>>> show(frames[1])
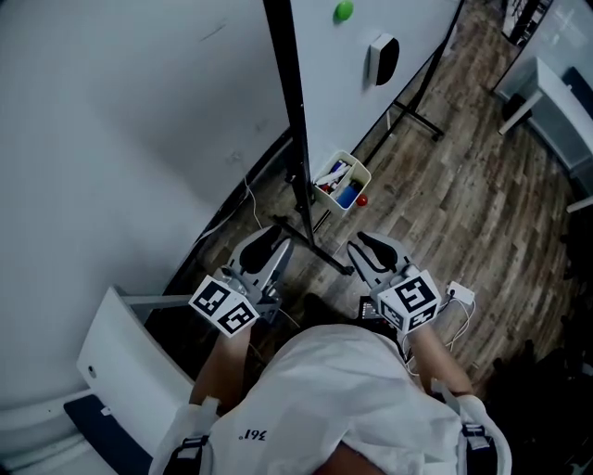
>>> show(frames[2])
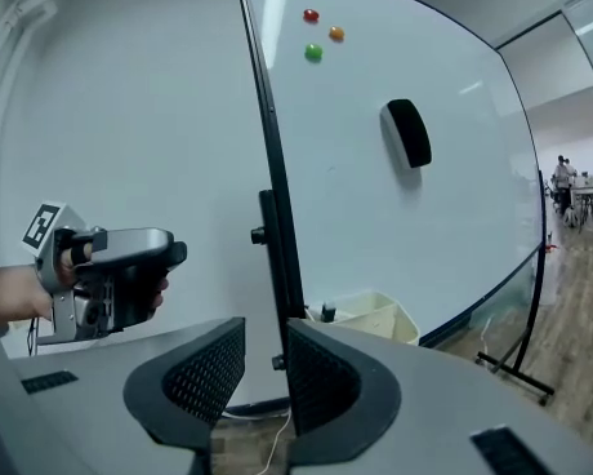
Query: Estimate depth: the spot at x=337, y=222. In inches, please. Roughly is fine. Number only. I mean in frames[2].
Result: 11
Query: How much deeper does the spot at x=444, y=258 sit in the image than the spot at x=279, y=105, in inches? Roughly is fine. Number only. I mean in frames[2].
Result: 4
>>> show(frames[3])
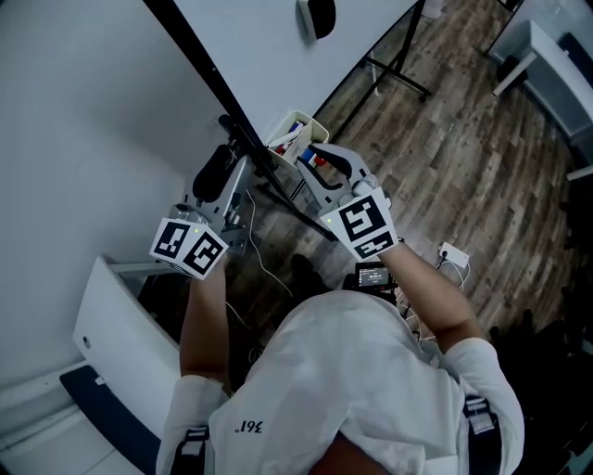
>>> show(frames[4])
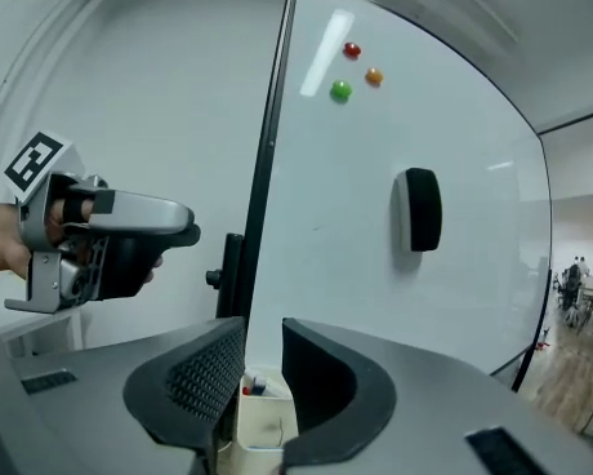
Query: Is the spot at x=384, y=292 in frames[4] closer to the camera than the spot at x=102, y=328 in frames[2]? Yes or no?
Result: no
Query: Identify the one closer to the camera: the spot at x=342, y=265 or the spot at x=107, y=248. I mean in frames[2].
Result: spot at x=107, y=248
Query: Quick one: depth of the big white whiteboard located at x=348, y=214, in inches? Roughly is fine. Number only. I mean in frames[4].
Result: 10
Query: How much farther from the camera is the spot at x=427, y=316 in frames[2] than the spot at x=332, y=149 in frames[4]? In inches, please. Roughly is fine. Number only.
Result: 4
